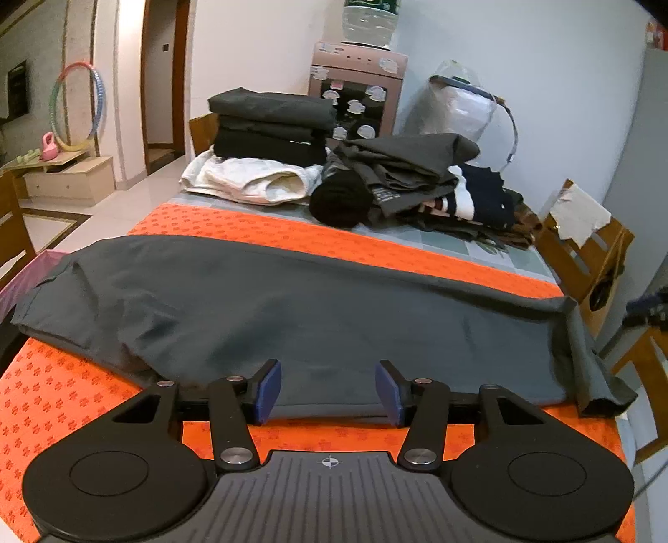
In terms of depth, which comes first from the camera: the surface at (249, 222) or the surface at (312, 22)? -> the surface at (249, 222)
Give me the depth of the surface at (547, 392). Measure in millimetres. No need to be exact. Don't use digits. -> two hundred ninety-nine millimetres
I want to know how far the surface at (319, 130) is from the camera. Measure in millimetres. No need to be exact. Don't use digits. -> five hundred seventy-nine millimetres
